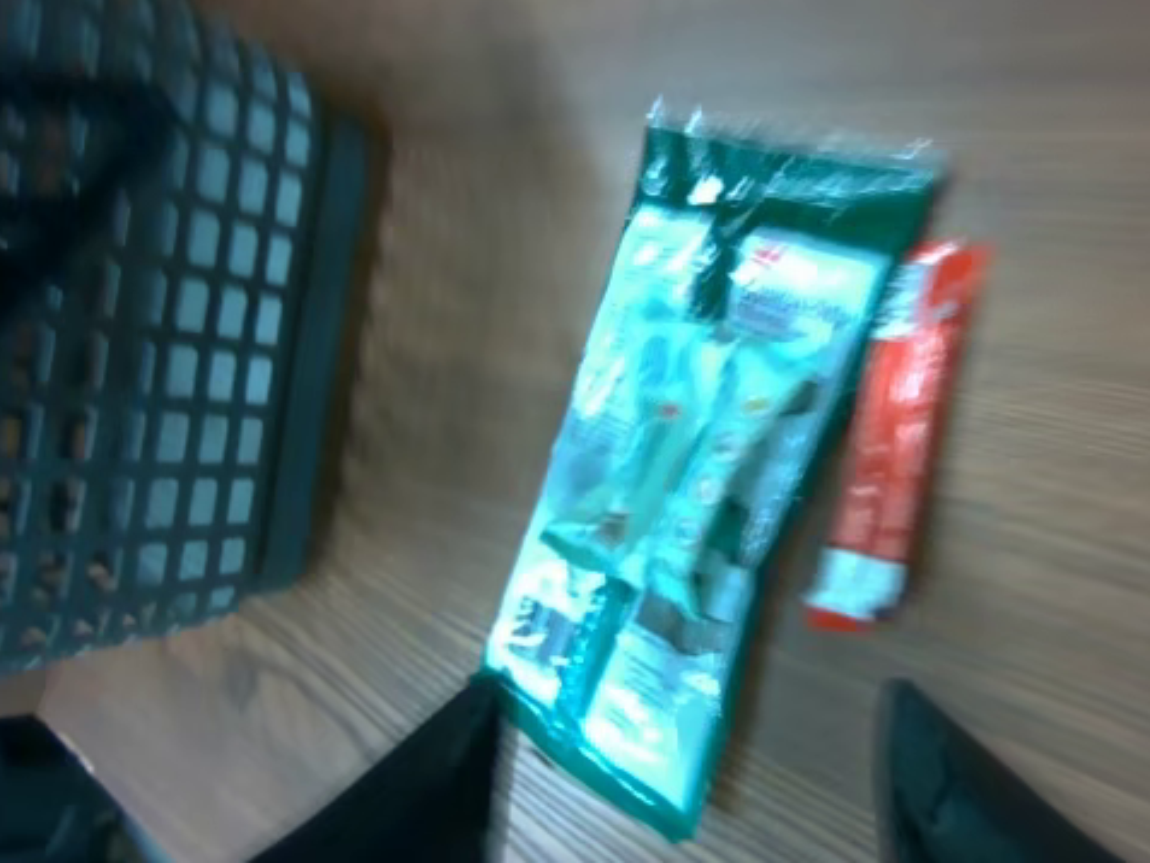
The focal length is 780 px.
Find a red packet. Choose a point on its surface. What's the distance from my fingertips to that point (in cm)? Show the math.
Where the fingertips would meet: at (692, 714), depth ≈ 9.5 cm
Red packet: at (934, 288), depth ≈ 29.8 cm
Forward = object depth − fingertip depth = 29.8 − 9.5 = 20.3 cm
Right of the fingertips ≈ 9.2 cm
Down from the fingertips ≈ -8.8 cm
Distance = √(forward² + right² + down²) = √(20.3² + 9.2² + (-8.8)²) = 24.0 cm
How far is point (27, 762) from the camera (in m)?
1.24
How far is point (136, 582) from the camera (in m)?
0.42
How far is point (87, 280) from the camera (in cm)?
37.1
